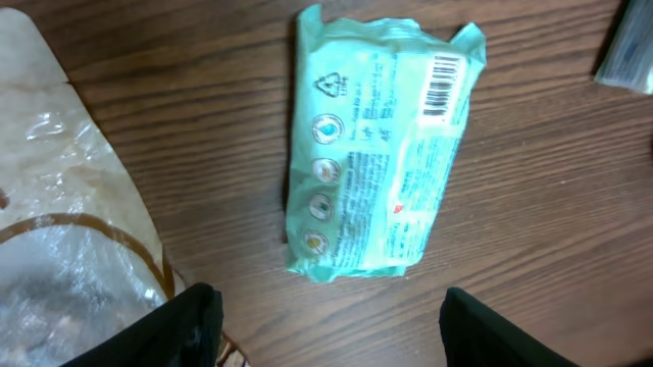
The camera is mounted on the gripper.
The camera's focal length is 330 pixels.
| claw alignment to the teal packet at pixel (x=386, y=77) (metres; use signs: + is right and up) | 0.023, 0.053 |
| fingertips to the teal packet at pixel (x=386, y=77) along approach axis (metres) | 0.061 |
